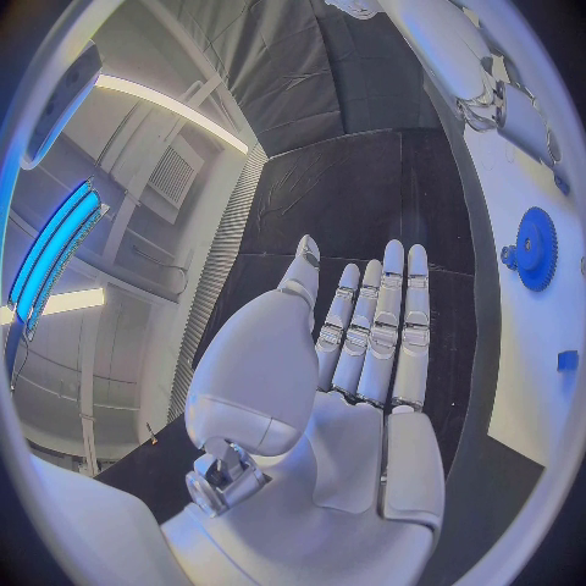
From the camera's viewpoint, the closer of the spot at (x=259, y=170) and the spot at (x=263, y=142) is the spot at (x=263, y=142).
From the camera's viewpoint, the closer of the spot at (x=214, y=210) and the spot at (x=249, y=267) is the spot at (x=249, y=267).
From the camera's viewpoint, the closer of the spot at (x=283, y=151) and the spot at (x=178, y=303) is the spot at (x=283, y=151).
The distance separating the spot at (x=263, y=142) and the spot at (x=375, y=254) is roughly 1.23 metres.
The estimated depth of the spot at (x=375, y=254) from the camera is 0.68 metres.
Measured point to point, the spot at (x=283, y=151) and the spot at (x=178, y=303) are 1.63 metres apart.
